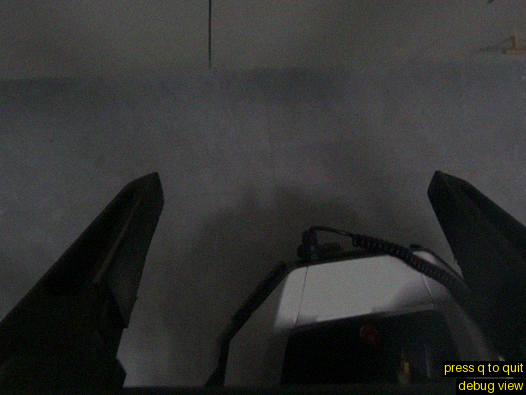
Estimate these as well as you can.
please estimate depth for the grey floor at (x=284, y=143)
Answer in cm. 77.4 centimeters.
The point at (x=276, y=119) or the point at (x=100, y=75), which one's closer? That's the point at (x=100, y=75).
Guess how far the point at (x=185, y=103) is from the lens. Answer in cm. I'd say 73.7 centimeters.
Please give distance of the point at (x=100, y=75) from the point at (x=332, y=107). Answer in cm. Roughly 47.0 centimeters in a straight line.
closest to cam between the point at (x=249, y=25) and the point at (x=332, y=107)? The point at (x=249, y=25) is nearer.
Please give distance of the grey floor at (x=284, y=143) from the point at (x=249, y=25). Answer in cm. Approximately 30.8 centimeters.
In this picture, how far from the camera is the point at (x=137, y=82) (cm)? That's 72.3 centimeters.
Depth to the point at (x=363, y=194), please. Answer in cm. 80.6 centimeters from the camera.
